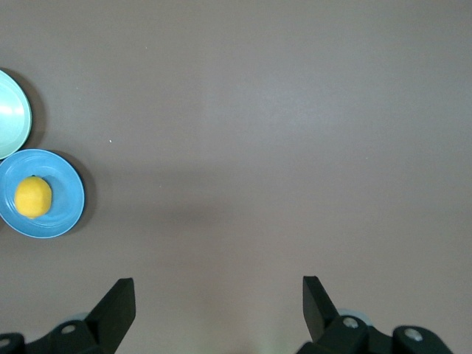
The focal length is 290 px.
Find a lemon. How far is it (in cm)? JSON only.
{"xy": [33, 197], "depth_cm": 57.9}
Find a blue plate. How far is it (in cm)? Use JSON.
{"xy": [68, 200], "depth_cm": 63.0}
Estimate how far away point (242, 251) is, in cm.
65.7
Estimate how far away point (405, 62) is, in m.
0.584
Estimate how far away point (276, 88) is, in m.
0.596
